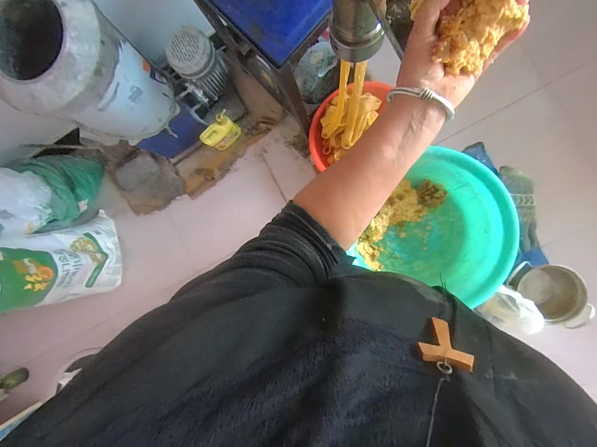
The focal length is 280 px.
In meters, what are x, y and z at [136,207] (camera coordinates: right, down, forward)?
(-0.854, -0.082, 1.484)

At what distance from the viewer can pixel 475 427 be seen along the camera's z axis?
13.3cm

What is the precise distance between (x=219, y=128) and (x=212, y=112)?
0.203 metres

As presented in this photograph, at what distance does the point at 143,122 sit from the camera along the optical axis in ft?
3.298

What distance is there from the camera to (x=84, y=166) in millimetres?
1397

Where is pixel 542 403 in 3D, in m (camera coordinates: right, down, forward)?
(0.152, 0.112, 0.176)

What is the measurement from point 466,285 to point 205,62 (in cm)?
111.7

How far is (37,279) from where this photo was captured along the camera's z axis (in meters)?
1.026

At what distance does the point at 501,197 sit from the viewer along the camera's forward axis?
0.674m

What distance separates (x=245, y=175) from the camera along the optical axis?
1.424 meters

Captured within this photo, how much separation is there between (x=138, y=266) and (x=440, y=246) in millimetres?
1460

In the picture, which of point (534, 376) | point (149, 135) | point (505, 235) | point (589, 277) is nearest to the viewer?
point (534, 376)

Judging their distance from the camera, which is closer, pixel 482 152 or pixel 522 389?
pixel 522 389

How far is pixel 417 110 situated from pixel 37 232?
1.521 metres

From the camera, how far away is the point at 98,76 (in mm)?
722

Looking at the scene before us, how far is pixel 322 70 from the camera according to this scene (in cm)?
102.2

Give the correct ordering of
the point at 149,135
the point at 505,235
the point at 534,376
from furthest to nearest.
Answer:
1. the point at 149,135
2. the point at 505,235
3. the point at 534,376

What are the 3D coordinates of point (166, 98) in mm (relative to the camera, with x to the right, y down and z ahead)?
(-476, -452, 1021)

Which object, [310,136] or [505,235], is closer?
[505,235]

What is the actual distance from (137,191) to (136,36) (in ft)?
2.271

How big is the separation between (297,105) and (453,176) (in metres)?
0.508

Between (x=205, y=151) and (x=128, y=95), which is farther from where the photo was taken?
(x=205, y=151)

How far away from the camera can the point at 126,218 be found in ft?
4.923
